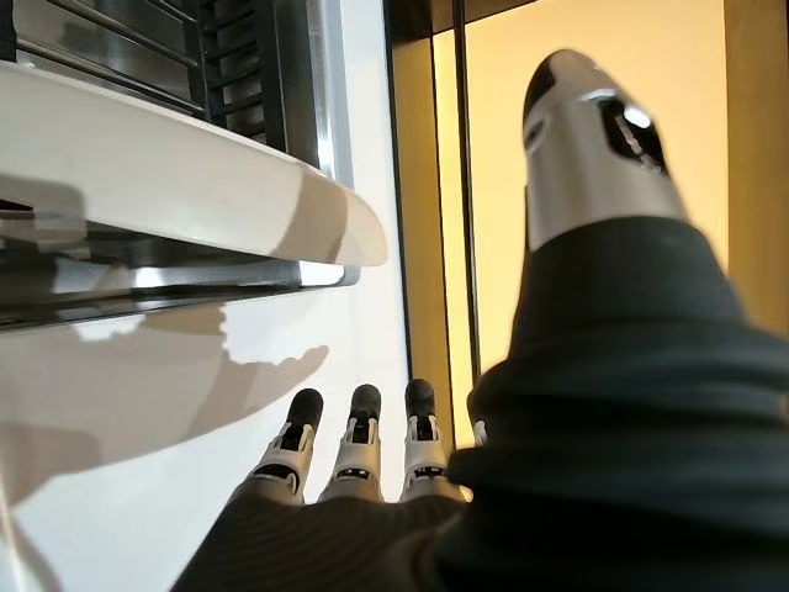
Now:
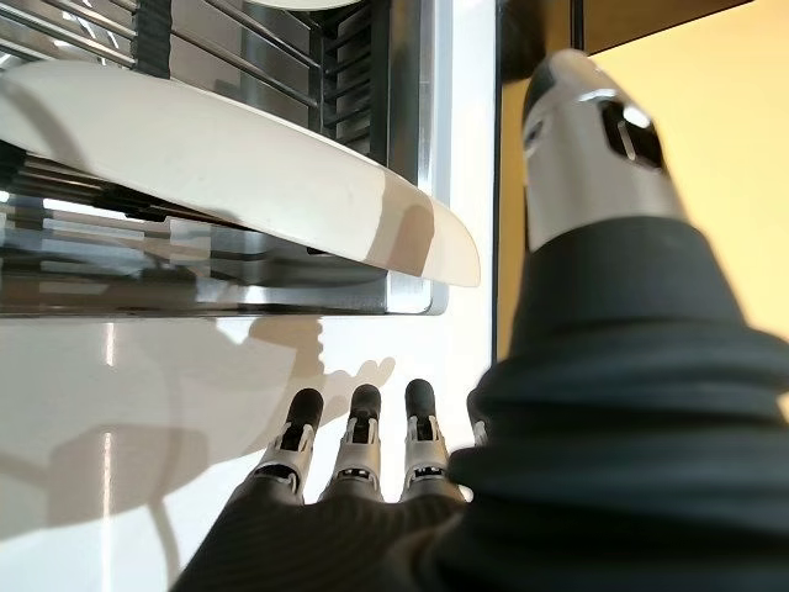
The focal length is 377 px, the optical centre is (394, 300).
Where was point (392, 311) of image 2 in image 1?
[306, 284]
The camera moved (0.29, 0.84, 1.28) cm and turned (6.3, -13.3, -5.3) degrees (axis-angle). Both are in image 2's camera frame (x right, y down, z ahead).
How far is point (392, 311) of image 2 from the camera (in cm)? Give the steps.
Match in image 1: (306, 284)
Lens distortion: small
Without the rotation = (306, 284) rotated by (-6.3, 13.3, 5.3) degrees = (395, 322)
Shift in y = 322 - 311 = 11 px
Pixels from centre = 322 - 300 = 22 px
Depth = (focal length × move down - pixels from centre × move ahead) / shift = (377 × 0.84 - 22 × 1.28) / 11 = (316.68 - 28.16) / 11 = 288.52 / 11 = 26.2 cm
